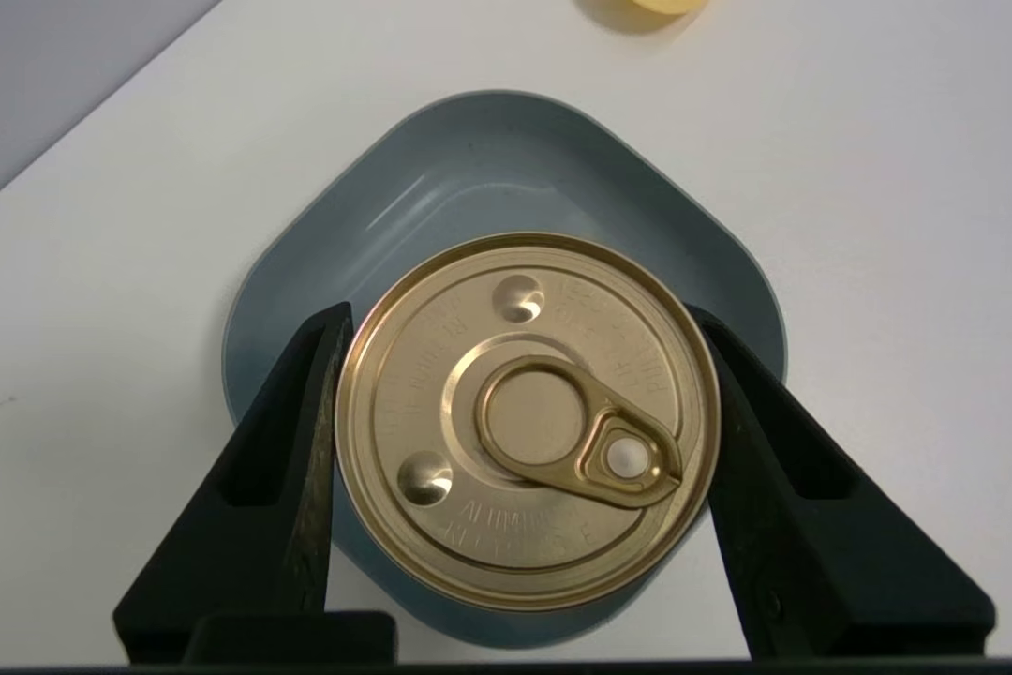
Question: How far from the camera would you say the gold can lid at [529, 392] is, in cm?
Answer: 9.9 cm

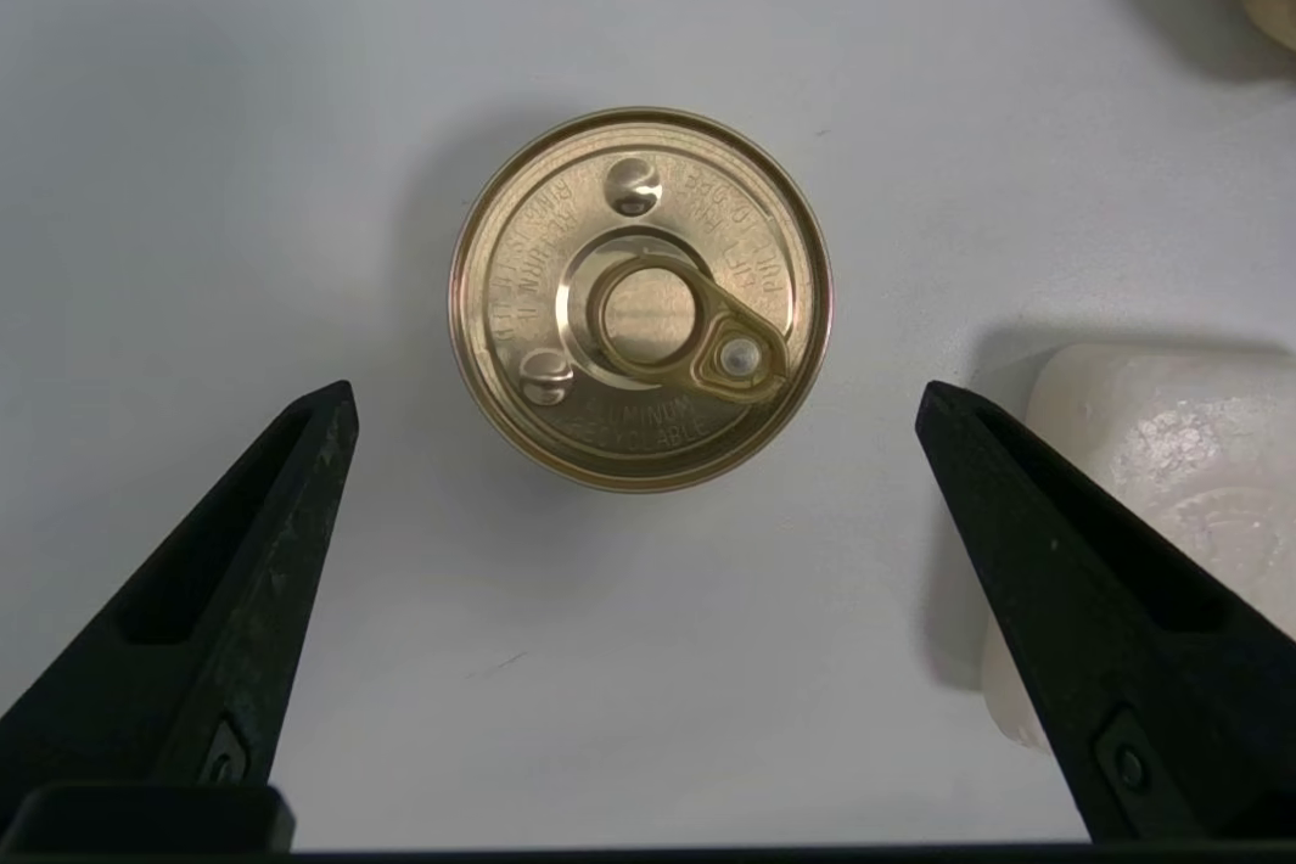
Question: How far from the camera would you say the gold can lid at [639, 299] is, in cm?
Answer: 13.9 cm

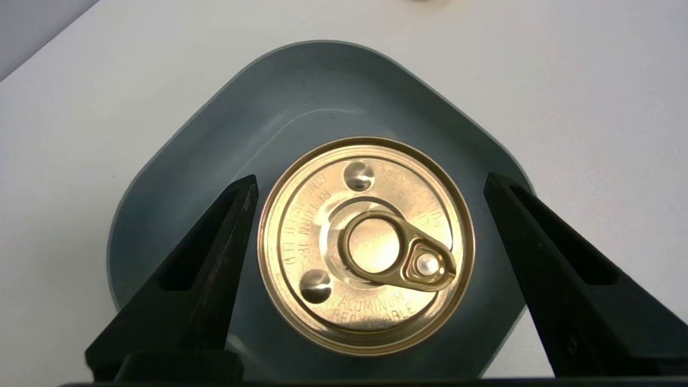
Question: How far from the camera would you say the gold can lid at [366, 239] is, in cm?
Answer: 11.1 cm

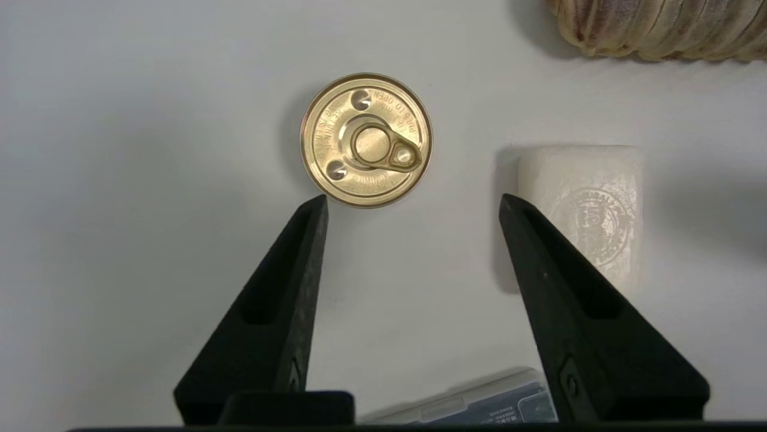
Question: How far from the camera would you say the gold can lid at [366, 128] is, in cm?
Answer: 19.3 cm

